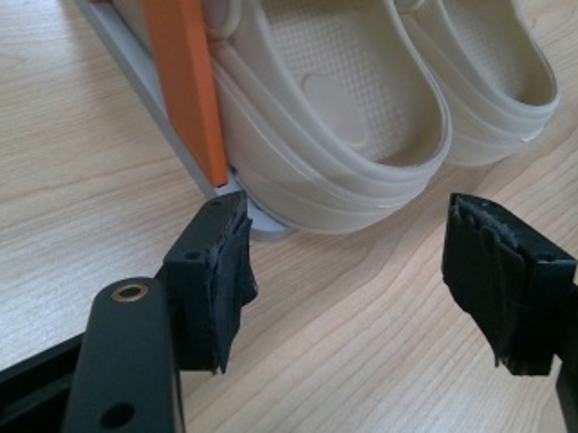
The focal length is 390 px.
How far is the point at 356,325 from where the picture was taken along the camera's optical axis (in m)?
0.178

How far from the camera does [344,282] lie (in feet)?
0.608

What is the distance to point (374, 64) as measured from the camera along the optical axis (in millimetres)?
180

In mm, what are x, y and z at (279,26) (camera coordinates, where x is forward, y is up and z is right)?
(181, 88, -4)

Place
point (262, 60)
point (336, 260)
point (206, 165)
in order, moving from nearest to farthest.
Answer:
point (262, 60)
point (206, 165)
point (336, 260)

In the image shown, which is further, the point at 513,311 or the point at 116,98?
the point at 116,98

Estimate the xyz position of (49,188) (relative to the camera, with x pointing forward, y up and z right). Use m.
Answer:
(0.157, 0.011, -0.093)

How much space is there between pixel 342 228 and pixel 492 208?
7.8 centimetres

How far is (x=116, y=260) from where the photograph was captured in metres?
0.155

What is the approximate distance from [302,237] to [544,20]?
1.304 ft

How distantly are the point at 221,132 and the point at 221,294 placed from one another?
0.310ft

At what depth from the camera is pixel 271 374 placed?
0.157m

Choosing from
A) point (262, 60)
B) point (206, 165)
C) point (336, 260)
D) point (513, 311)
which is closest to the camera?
point (513, 311)

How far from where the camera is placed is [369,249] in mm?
198

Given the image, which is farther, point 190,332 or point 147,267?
point 147,267

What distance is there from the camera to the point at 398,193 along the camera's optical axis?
0.484ft

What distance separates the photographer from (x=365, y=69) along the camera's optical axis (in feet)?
0.592

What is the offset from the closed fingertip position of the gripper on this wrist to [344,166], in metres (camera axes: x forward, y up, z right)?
(0.026, 0.019, 0.004)

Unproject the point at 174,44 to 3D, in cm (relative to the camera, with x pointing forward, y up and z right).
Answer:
(14.1, 6.1, -4.0)

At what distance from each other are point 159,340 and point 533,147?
1.047 ft

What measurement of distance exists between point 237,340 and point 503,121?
0.530ft

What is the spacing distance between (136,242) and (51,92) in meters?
0.078

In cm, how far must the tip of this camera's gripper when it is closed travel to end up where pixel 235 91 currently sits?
7.1

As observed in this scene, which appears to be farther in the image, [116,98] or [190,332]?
[116,98]

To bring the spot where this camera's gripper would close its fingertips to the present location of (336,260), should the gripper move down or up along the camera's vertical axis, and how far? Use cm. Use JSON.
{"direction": "down", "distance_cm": 1.9}

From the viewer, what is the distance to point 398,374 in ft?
0.576

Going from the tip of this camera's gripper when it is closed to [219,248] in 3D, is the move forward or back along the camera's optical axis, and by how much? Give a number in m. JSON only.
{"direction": "back", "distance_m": 0.031}
